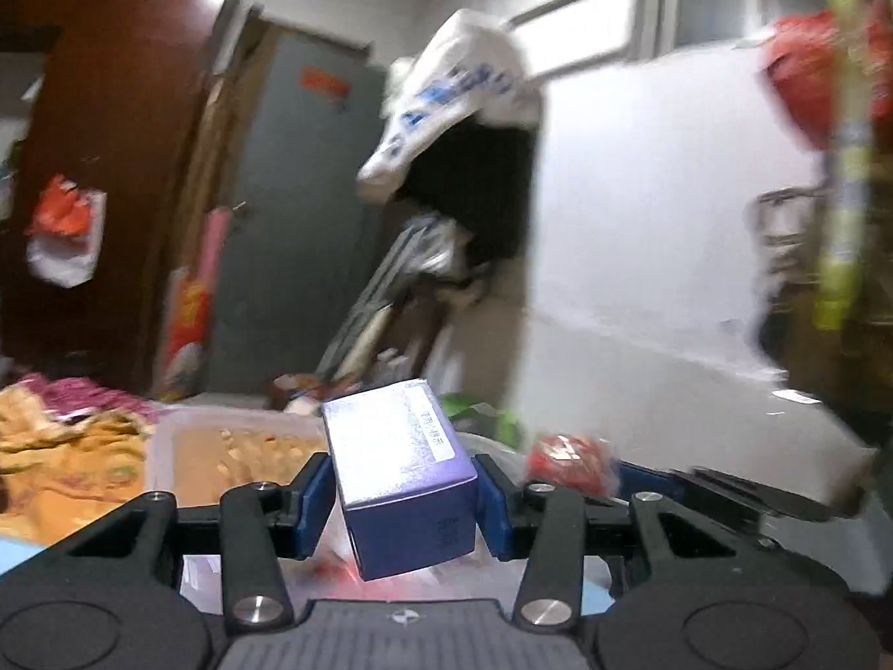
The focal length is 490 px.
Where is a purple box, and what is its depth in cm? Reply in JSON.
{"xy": [401, 479], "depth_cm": 13.0}
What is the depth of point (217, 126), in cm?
222.8
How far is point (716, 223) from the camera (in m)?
0.75
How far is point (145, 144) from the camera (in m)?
1.79
